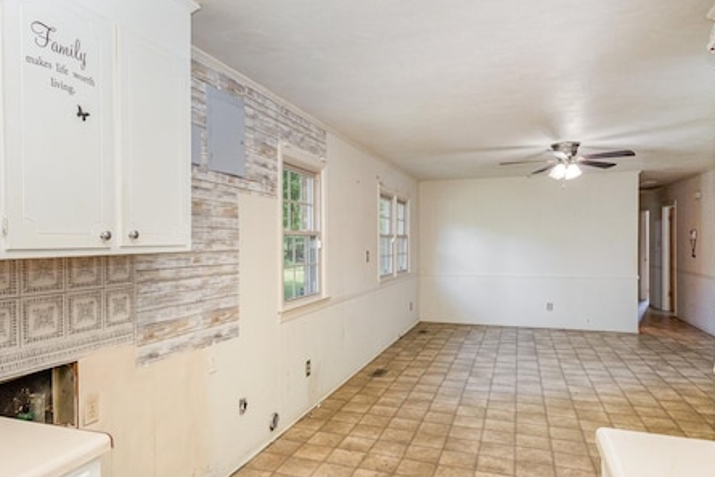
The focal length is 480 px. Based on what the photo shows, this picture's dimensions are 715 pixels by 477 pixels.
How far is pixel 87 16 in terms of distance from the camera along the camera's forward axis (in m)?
1.57

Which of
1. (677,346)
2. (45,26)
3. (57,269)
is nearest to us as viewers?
(45,26)

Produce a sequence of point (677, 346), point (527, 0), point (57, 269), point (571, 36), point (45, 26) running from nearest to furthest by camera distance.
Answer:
point (45, 26) → point (57, 269) → point (527, 0) → point (571, 36) → point (677, 346)

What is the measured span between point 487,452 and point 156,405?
226 centimetres

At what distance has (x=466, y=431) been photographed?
373 cm

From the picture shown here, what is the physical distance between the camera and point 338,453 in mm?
3294

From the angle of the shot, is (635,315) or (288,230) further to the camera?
(635,315)

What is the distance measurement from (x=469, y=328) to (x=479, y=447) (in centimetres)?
460

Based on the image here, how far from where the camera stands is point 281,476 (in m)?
2.96

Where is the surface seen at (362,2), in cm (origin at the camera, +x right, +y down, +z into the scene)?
(2, -104, 212)

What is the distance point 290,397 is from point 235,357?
912mm

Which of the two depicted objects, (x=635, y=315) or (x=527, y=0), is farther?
(x=635, y=315)

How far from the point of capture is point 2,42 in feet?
4.18

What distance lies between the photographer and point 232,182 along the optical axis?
2.96 m

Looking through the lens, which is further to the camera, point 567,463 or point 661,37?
point 567,463

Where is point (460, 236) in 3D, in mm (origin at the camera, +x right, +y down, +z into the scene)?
(1758, -23, 8366)

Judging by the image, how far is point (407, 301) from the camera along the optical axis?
7668 mm

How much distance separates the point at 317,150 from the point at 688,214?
7.11 m

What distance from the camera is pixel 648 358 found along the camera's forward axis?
5930 millimetres

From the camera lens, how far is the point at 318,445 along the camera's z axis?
341 cm

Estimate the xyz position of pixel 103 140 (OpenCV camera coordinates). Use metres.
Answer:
(-0.88, -0.34, 1.61)

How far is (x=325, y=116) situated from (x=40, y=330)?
2884 millimetres

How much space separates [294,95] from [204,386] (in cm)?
210
